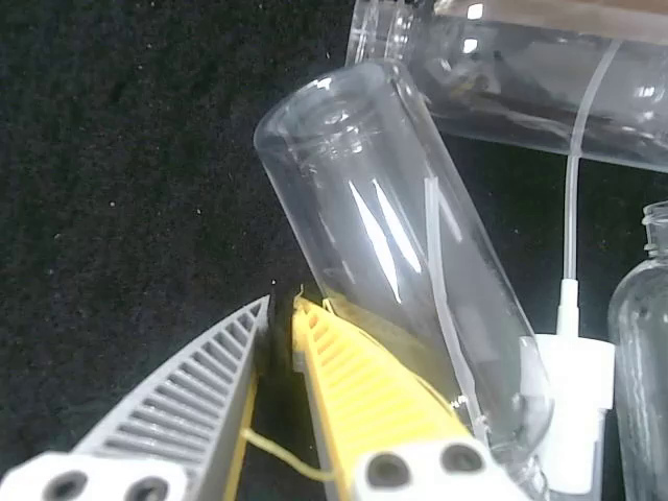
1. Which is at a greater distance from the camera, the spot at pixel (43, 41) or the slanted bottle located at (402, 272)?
spot at pixel (43, 41)
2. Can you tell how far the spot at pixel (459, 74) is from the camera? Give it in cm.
12.0
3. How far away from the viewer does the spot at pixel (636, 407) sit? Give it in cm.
12.4
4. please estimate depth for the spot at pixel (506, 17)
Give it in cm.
11.7
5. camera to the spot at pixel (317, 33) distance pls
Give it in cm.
14.6
